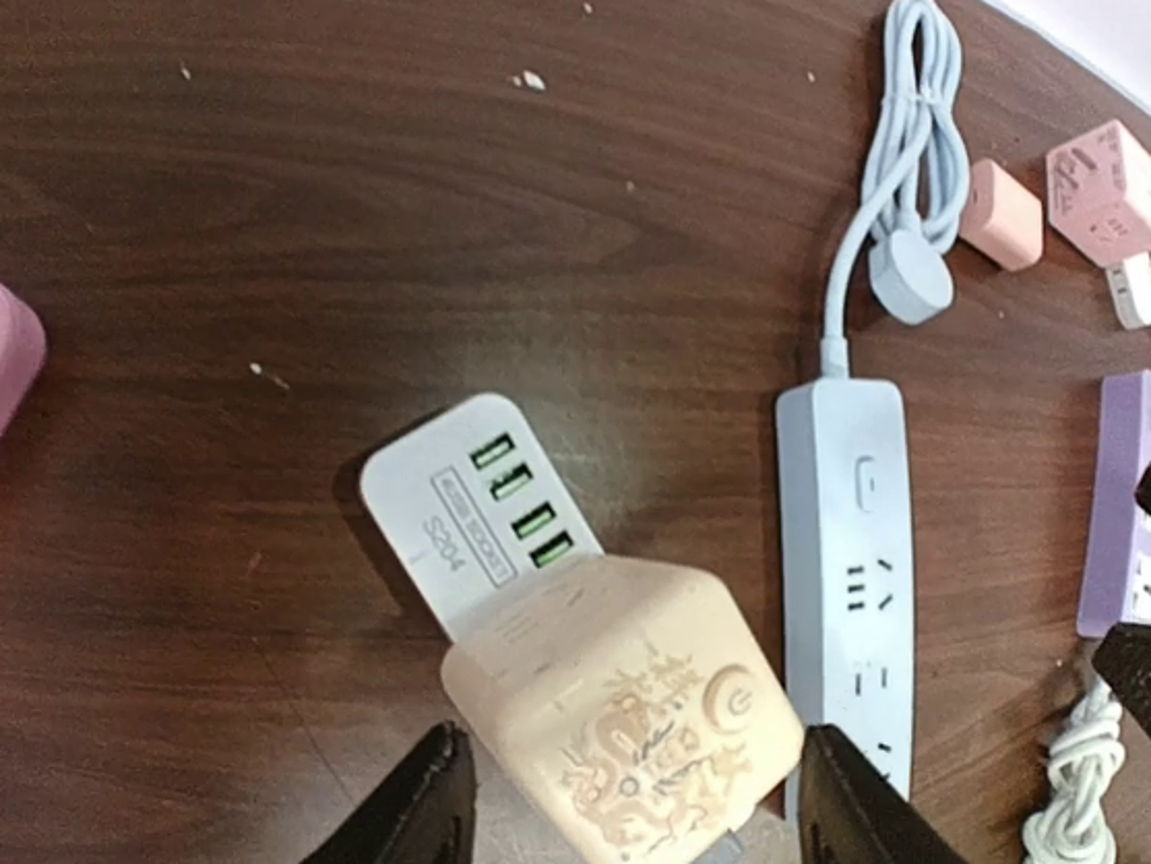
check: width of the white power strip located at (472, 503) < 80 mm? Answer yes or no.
Yes
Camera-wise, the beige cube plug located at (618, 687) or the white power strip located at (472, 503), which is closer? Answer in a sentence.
Comparing the beige cube plug located at (618, 687) with the white power strip located at (472, 503), the nearer to the camera is the beige cube plug.
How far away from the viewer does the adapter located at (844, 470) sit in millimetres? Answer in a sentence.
The image puts the adapter located at (844, 470) at a depth of 232 mm.
